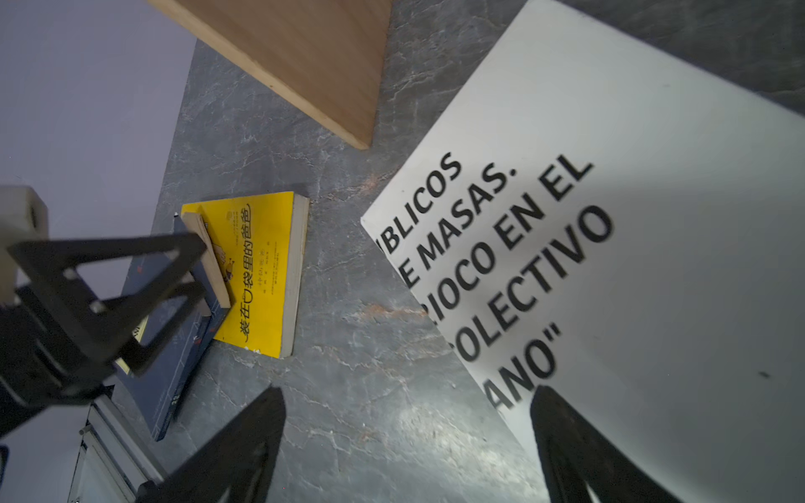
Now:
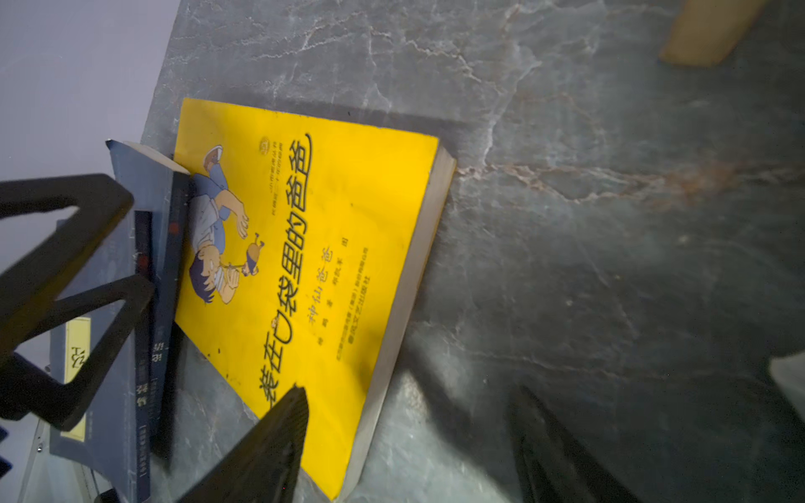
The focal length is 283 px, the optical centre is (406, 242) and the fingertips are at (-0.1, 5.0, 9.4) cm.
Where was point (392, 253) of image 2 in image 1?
[285, 240]
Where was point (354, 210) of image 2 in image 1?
[270, 229]
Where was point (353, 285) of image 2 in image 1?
[274, 259]
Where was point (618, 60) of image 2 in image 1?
[349, 150]
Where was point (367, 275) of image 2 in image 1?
[278, 252]
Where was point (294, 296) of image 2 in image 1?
[251, 278]
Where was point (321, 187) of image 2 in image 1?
[256, 225]
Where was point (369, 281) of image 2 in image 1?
[279, 255]
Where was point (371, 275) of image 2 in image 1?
[279, 252]
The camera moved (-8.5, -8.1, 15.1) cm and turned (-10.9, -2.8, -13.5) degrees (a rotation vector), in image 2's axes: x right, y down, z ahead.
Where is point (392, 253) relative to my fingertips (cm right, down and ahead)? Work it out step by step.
In image 1: (285, 240)
Lens distortion: small
Without the rotation = (285, 240) rotated by (10.9, 2.8, 13.5) degrees = (308, 159)
Disparity in y = 159 - 253 = -94 px
Pixels from centre = 159 - 242 = -83 px
Depth = (focal length * move down - pixels from centre * move ahead) / disparity = (283 * (-8.1) - (-83) * 15.1) / (-94) = (-2292.3 - (-1253.3)) / (-94) = -1039 / (-94) = 11.1 cm
Right of the camera = (x - centre x) * depth / focal length = (392 - 406) * 11.1 / 283 = -0.5 cm
Down from the camera = (y - centre y) * depth / focal length = (253 - 242) * 11.1 / 283 = 0.4 cm
From the fingertips = (right, down, depth) - fingertips = (-0.5, 0.4, 11.1) - (-0.1, 5.0, 9.4) = (-0.4, -4.6, 1.7) cm
Between the fingers? no
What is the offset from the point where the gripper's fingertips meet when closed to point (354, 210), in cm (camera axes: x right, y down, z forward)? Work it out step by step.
In image 1: (270, 229)
Lens distortion: small
Without the rotation = (270, 229) rotated by (10.9, 2.8, 13.5) degrees = (295, 145)
Disparity in y = 145 - 210 = -65 px
Pixels from centre = 145 - 242 = -97 px
Depth = (focal length * move down - pixels from centre * move ahead) / disparity = (283 * (-8.1) - (-97) * 15.1) / (-65) = (-2292.3 - (-1464.7)) / (-65) = -827.6 / (-65) = 12.7 cm
Right of the camera = (x - centre x) * depth / focal length = (354 - 406) * 12.7 / 283 = -2.3 cm
Down from the camera = (y - centre y) * depth / focal length = (210 - 242) * 12.7 / 283 = -1.4 cm
From the fingertips = (right, down, depth) - fingertips = (-2.3, -1.4, 12.7) - (-0.1, 5.0, 9.4) = (-2.2, -6.4, 3.3) cm
Between the fingers? no
